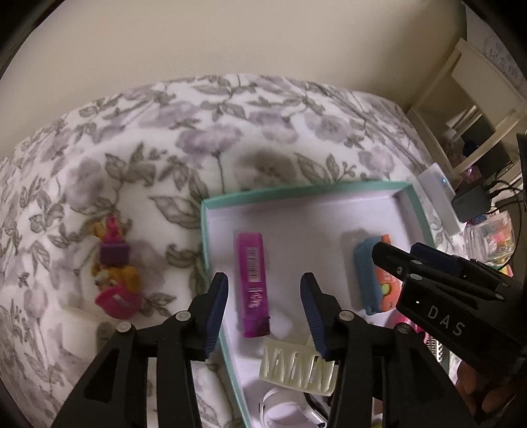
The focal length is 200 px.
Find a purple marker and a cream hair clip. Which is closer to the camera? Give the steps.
Purple marker: pixel (252, 285), depth ~ 14.3 cm
Cream hair clip: pixel (298, 367), depth ~ 9.8 cm
Comparison: 9.8 < 14.3
Closer: cream hair clip
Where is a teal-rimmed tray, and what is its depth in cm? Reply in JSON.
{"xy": [296, 193], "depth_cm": 16.4}
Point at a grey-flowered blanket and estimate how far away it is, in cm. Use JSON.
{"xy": [204, 142], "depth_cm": 19.5}
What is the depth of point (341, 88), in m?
0.29
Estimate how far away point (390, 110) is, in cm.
30.1
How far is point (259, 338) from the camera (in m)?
0.14
